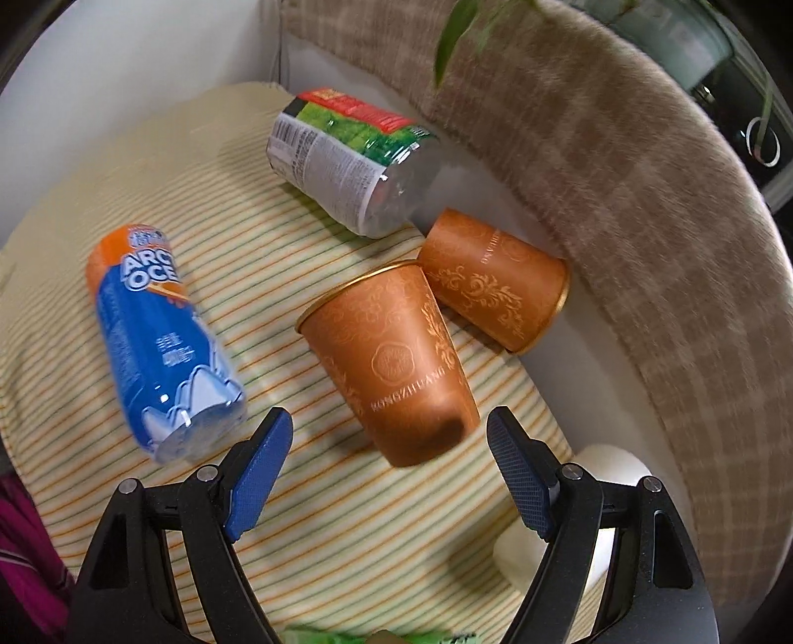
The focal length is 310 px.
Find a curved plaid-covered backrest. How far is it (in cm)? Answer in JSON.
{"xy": [595, 139], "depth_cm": 10.7}
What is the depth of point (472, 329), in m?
0.20
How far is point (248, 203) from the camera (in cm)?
19.9
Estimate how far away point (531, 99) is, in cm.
12.2
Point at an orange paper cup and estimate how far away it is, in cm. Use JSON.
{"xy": [378, 334], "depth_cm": 12.1}
